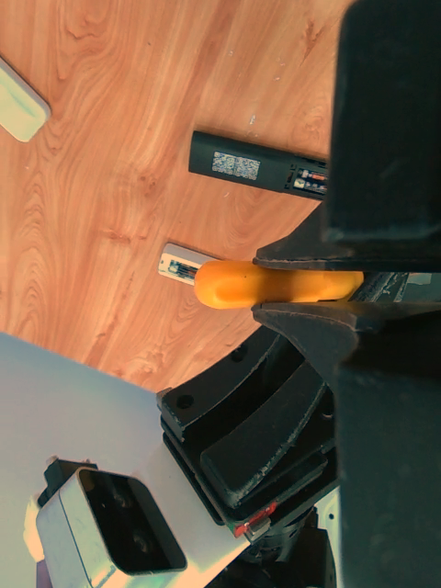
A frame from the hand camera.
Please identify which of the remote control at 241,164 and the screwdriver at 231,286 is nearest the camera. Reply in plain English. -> Of the remote control at 241,164 and the screwdriver at 231,286, the lower depth value goes to the screwdriver.
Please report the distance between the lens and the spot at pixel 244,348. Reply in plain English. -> The spot at pixel 244,348 has a depth from the camera of 18.1 centimetres.
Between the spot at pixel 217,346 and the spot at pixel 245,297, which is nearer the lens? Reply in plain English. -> Looking at the spot at pixel 245,297 and the spot at pixel 217,346, what sits nearer the lens is the spot at pixel 245,297.
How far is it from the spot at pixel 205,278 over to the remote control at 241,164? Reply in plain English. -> A straight line from the spot at pixel 205,278 to the remote control at 241,164 would be 23.6 centimetres long.
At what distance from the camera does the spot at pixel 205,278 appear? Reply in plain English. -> From where the picture was taken, the spot at pixel 205,278 is about 13.8 centimetres away.
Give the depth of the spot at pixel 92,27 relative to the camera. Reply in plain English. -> The spot at pixel 92,27 appears at a camera distance of 30.1 centimetres.
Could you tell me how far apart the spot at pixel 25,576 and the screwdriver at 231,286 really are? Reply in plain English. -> The real-world distance between the spot at pixel 25,576 and the screwdriver at 231,286 is approximately 62.3 centimetres.
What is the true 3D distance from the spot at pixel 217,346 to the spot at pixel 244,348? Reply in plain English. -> The straight-line distance between the spot at pixel 217,346 and the spot at pixel 244,348 is 40.2 centimetres.
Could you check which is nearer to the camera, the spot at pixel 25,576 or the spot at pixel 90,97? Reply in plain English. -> Comparing the spot at pixel 25,576 with the spot at pixel 90,97, the nearer to the camera is the spot at pixel 90,97.
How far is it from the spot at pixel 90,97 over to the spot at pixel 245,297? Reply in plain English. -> The Euclidean distance from the spot at pixel 90,97 to the spot at pixel 245,297 measures 29.3 centimetres.
